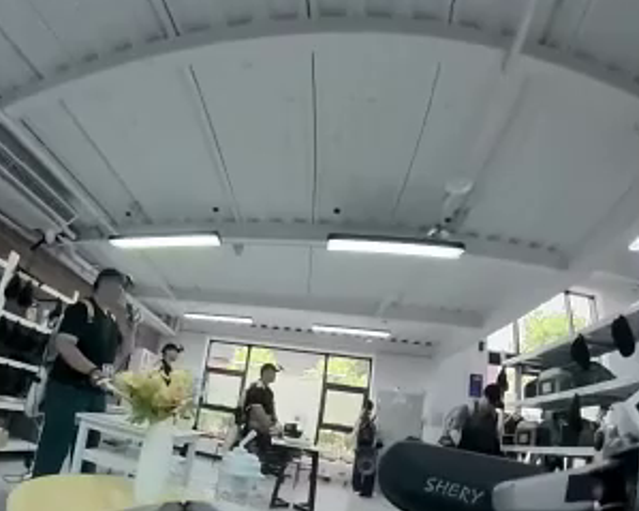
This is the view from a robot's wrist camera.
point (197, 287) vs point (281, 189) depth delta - 2.13 m.
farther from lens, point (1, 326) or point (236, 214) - Point (236, 214).
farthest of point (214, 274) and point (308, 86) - Point (214, 274).
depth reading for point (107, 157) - 2.59 m.
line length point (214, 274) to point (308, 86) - 3.31 m.
